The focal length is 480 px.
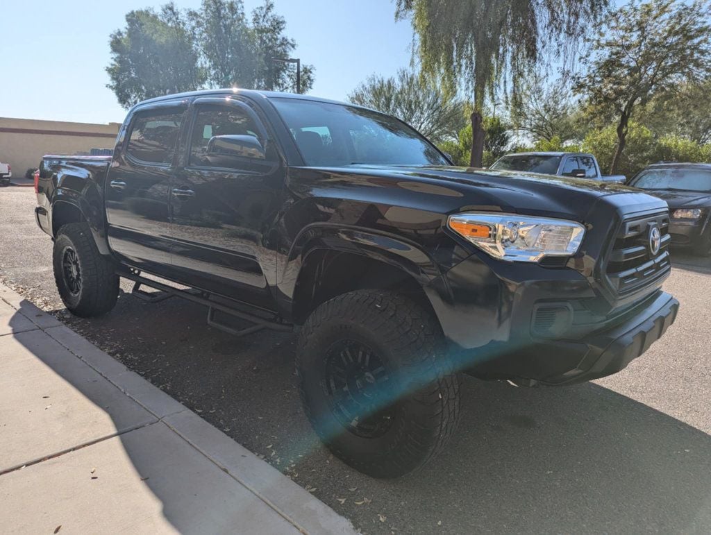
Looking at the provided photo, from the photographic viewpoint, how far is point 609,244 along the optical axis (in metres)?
2.02

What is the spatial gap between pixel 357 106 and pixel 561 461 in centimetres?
278

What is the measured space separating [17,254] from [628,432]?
25.7 feet

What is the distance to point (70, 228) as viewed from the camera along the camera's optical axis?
4.32 meters

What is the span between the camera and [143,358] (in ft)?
11.9

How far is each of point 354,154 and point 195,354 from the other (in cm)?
201

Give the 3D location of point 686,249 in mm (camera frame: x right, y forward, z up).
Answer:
(6060, 8773, 331)

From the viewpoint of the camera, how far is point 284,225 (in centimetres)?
256

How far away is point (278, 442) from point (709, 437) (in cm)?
247

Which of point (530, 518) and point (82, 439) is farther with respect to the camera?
point (82, 439)

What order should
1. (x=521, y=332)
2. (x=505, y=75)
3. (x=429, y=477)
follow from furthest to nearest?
(x=505, y=75), (x=429, y=477), (x=521, y=332)

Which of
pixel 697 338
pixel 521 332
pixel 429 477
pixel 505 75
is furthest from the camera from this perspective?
pixel 505 75

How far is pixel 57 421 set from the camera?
268 centimetres

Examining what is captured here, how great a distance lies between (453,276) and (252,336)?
8.75 feet

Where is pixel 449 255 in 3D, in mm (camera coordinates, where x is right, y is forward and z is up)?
(383, 1951, 51)

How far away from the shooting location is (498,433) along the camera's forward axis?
276 centimetres

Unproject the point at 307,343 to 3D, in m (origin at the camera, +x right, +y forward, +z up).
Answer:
(-0.24, 2.41, -0.38)

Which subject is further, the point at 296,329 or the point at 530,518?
the point at 296,329

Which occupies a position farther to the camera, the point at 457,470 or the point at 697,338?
the point at 697,338

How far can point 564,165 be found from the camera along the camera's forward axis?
9180mm

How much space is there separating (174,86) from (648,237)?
137 ft

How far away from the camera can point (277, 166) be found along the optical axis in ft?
8.71

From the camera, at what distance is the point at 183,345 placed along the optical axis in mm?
3914
